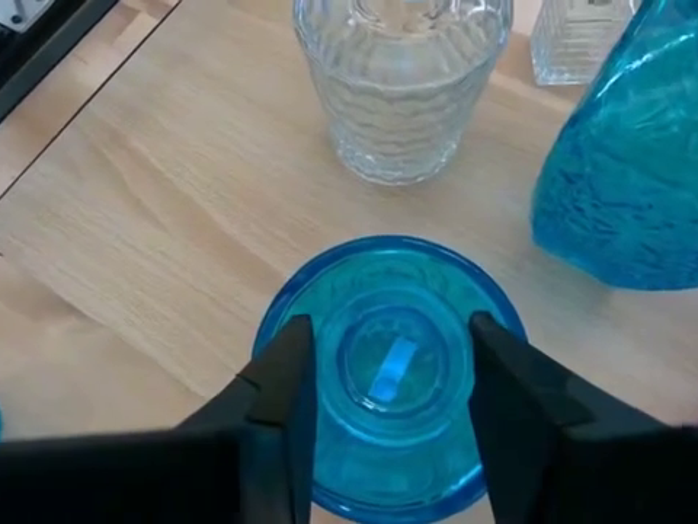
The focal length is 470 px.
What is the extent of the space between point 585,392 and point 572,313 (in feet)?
0.41

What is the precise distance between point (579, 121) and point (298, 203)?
11.1 cm

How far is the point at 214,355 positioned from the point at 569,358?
13.3 centimetres

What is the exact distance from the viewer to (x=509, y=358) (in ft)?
0.26

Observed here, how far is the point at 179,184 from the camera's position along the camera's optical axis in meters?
0.20

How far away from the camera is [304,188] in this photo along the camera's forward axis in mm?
199

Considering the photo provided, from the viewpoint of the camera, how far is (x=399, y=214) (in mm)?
194

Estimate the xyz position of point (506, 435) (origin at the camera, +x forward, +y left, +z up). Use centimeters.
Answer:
(7.4, -2.5, -2.8)

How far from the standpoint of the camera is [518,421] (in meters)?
0.07

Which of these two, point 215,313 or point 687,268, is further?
point 215,313

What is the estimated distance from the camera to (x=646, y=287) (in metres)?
0.16

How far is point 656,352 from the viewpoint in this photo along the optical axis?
0.17 metres

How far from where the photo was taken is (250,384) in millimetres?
72

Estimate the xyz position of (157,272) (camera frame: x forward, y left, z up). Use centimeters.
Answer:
(19.1, 7.7, -0.4)

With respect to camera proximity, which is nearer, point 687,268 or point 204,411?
point 204,411

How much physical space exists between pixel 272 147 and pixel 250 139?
11 mm
